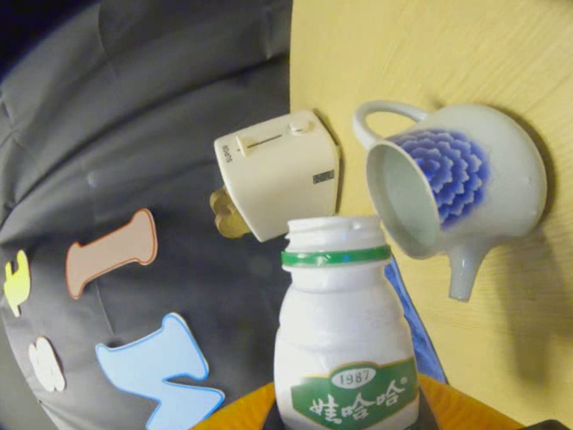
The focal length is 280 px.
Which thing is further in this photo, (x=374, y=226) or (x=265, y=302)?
(x=265, y=302)

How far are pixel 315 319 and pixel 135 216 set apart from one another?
0.675 meters

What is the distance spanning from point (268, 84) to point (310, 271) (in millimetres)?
752

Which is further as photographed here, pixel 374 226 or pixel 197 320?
pixel 197 320

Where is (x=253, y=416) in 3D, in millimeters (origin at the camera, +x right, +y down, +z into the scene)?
(-19, 88, 81)

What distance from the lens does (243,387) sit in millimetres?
463

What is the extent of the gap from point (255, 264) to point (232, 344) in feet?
0.642

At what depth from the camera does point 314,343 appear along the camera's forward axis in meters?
0.079

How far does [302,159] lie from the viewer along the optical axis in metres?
0.393

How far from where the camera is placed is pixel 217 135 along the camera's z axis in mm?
701

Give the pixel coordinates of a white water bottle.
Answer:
[345,348]

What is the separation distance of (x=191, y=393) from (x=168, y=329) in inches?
6.58

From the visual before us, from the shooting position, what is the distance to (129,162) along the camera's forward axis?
68.6 cm

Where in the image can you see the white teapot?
(459, 185)

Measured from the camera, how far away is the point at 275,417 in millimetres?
84

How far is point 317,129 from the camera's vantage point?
40.3cm

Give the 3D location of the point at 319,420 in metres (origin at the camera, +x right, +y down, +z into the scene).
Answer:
(0.007, 0.079, 0.069)

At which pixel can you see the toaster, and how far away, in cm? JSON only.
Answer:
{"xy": [277, 172], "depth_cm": 39.2}

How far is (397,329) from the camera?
8.1cm

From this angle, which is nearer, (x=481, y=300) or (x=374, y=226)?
(x=374, y=226)
